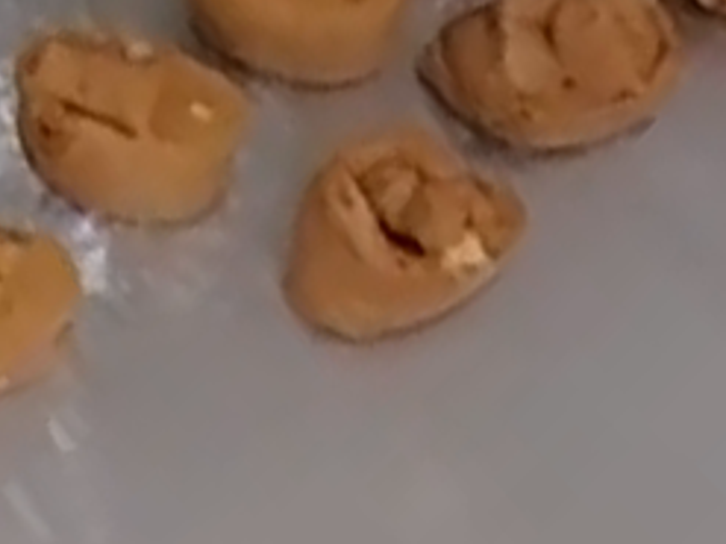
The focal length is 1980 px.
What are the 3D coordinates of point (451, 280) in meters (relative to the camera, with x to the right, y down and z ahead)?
(0.023, 0.002, 0.535)

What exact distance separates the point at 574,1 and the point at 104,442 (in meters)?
0.175

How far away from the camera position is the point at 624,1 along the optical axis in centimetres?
55.5

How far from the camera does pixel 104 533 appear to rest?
0.536 meters

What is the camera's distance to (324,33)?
0.561 metres

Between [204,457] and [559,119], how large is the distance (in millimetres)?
137

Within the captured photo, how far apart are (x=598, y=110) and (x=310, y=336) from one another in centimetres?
10.2

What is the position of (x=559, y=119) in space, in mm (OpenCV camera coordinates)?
(54, -42, 562)

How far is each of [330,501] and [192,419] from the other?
46 mm

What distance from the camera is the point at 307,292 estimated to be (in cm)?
55.2

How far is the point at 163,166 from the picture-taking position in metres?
0.535

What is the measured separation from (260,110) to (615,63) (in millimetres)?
101

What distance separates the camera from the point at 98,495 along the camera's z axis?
21.15 inches

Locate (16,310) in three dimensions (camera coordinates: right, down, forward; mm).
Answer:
(-89, 10, 506)

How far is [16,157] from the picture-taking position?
564mm

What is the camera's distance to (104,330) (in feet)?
1.801

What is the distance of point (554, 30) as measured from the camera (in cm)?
55.1

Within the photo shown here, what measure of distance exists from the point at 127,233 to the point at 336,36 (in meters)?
0.081
